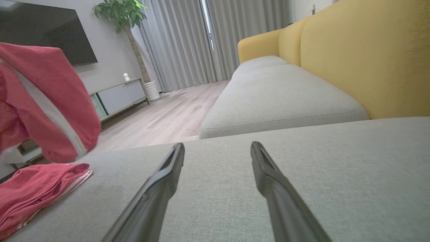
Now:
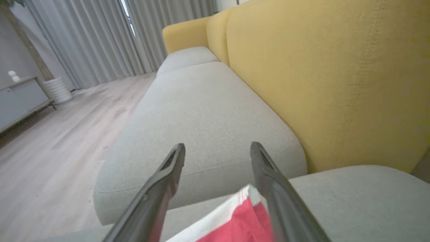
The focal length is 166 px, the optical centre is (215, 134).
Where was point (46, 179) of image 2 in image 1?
[145, 144]
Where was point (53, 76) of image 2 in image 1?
[150, 80]
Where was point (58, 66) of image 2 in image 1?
[153, 73]
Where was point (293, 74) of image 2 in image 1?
[363, 55]
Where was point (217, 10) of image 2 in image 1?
[291, 22]
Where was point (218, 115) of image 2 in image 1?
[292, 90]
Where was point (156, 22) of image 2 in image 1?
[232, 38]
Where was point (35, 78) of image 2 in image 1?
[139, 79]
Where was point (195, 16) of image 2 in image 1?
[267, 31]
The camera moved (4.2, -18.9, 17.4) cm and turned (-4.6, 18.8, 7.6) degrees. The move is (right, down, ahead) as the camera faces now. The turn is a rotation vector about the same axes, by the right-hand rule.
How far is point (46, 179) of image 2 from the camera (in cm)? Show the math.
Same point in image 1: (145, 144)
Lens distortion: too large to triangulate
Depth by eye ≈ 99.1 cm
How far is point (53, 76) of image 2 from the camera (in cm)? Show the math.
Same point in image 1: (150, 80)
Lens distortion: too large to triangulate
Depth by eye ≈ 236.2 cm
